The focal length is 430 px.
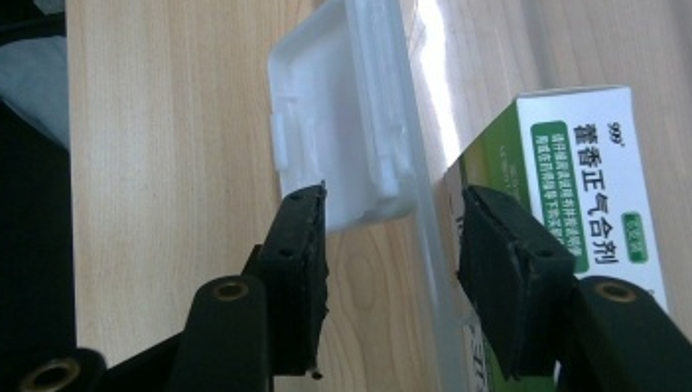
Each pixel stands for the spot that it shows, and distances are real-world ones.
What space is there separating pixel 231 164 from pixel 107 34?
0.094m

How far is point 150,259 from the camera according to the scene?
197 millimetres

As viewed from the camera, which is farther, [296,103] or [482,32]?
[482,32]

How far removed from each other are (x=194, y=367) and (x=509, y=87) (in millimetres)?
191

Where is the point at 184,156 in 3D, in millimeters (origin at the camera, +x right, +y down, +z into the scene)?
(-76, -19, 204)

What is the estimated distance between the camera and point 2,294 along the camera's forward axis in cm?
24.7

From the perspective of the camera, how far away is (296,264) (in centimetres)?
7.2

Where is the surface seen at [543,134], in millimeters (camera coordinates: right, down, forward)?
(48, -15, 103)

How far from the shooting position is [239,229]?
198 millimetres

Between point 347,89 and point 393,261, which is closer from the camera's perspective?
point 347,89

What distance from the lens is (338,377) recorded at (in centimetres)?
18.6

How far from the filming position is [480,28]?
0.679 ft

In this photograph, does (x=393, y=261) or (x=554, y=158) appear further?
(x=393, y=261)

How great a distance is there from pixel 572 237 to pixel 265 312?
74 mm

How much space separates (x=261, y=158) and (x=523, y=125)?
0.129m

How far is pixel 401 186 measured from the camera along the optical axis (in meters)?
0.099

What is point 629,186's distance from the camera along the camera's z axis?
0.324ft

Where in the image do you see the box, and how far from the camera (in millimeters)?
[594, 194], 99 millimeters
